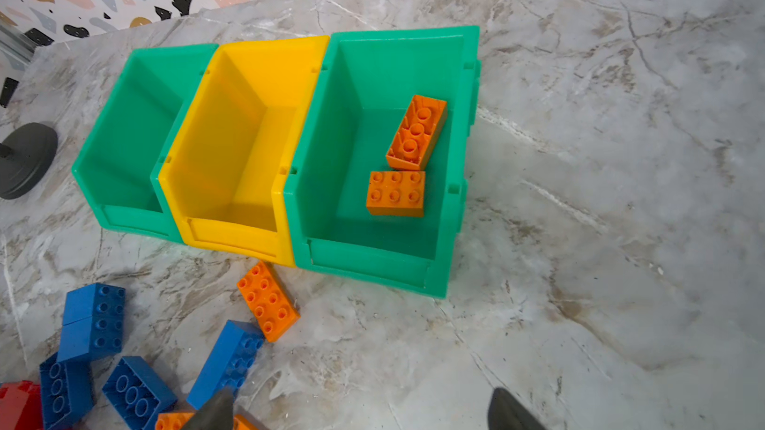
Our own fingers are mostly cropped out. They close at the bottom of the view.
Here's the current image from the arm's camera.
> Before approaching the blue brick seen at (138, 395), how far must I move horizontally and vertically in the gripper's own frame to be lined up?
The alignment correction needed for the blue brick seen at (138, 395) in the gripper's own frame is 19.8 cm to the left and 15.8 cm down.
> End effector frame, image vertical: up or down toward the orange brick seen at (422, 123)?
To face the orange brick seen at (422, 123) head-on, the arm should shift in its camera frame up.
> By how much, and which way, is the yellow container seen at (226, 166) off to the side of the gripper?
For the fingers to line up with the yellow container seen at (226, 166), the hand should shift 14.2 cm to the left.
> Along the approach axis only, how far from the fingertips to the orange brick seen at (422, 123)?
Only counting the approach direction, the orange brick seen at (422, 123) is forward of the fingertip plane by 22.7 cm.
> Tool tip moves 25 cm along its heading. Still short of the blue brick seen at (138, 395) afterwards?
No.
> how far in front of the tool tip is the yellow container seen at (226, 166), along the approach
Projected onto the approach axis, the distance from the fingertips to the yellow container seen at (226, 166) comes to 25.3 cm.
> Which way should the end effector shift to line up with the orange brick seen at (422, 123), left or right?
The orange brick seen at (422, 123) is positioned to the gripper's right.
